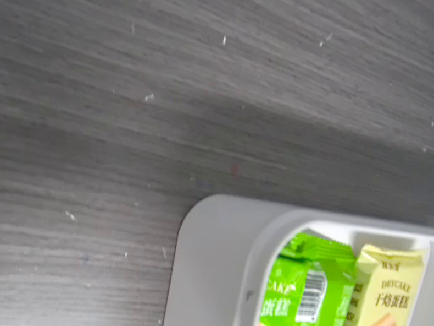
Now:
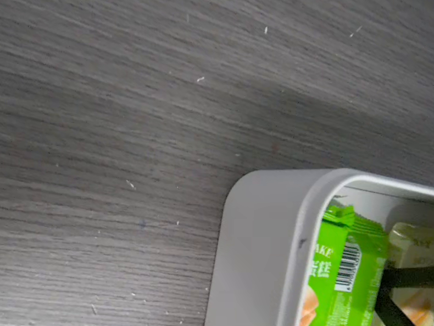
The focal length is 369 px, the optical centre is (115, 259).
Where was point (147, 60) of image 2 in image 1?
[86, 77]
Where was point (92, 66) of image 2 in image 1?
[20, 86]
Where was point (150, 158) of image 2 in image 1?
[93, 187]
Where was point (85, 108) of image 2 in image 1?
[14, 134]
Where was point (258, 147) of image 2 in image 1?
[215, 170]
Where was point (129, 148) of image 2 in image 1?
[67, 177]
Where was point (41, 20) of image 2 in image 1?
out of view
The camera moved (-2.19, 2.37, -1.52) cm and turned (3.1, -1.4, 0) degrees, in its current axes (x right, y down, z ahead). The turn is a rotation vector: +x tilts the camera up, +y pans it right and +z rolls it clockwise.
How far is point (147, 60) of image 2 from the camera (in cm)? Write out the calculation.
In image 1: (86, 77)
Lens distortion: small, but non-square pixels can throw off triangulation
Depth ≈ 16.3 cm
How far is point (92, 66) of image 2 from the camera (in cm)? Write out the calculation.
In image 1: (20, 86)
Lens distortion: small, but non-square pixels can throw off triangulation
Depth ≈ 15.5 cm
